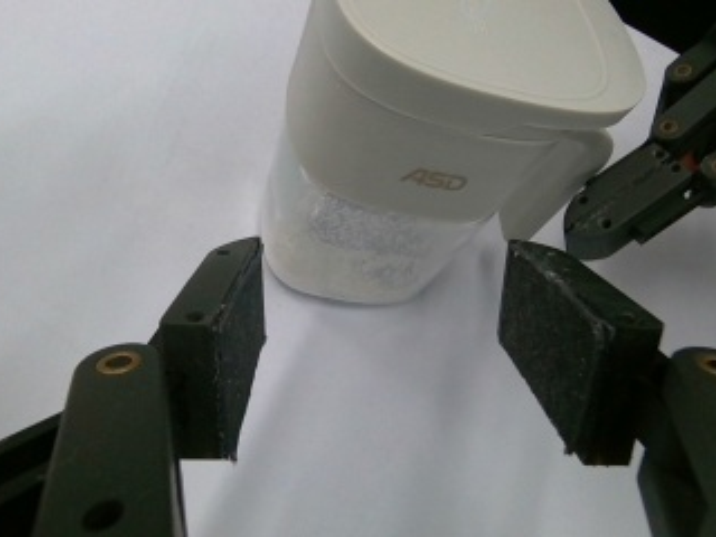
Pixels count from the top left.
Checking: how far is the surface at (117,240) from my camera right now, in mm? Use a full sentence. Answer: The depth of the surface at (117,240) is 184 mm.
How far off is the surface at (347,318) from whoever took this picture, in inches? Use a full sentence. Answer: The surface at (347,318) lies at roughly 7.8 in from the camera.
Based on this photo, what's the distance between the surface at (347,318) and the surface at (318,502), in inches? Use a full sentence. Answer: Between the surface at (347,318) and the surface at (318,502), the distance is 2.7 in.
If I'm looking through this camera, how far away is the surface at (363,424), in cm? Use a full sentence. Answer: The distance from the camera to the surface at (363,424) is 18.1 cm.
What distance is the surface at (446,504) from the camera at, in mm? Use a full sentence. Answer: The z-distance from the camera to the surface at (446,504) is 177 mm.
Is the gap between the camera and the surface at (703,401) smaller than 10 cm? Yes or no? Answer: yes
